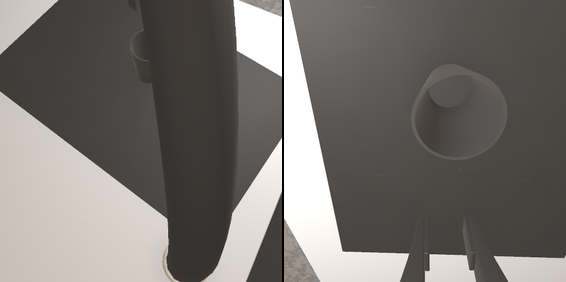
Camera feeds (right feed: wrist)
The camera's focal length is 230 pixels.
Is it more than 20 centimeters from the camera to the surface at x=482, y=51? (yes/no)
Yes
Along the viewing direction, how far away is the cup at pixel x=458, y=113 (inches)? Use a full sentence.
From the viewpoint of this photo, the cup at pixel x=458, y=113 is 10.8 inches away.
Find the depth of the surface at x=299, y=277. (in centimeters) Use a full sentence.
The estimated depth of the surface at x=299, y=277 from the camera is 157.3 centimeters.
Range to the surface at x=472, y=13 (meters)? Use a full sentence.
In camera coordinates, the surface at x=472, y=13 has a depth of 0.248 meters.
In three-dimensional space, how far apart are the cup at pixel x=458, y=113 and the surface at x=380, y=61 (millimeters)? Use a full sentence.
In the real scene, the cup at pixel x=458, y=113 and the surface at x=380, y=61 are separated by 113 millimeters, point to point.
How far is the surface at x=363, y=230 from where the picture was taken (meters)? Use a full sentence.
The surface at x=363, y=230 appears at a camera distance of 0.409 meters.
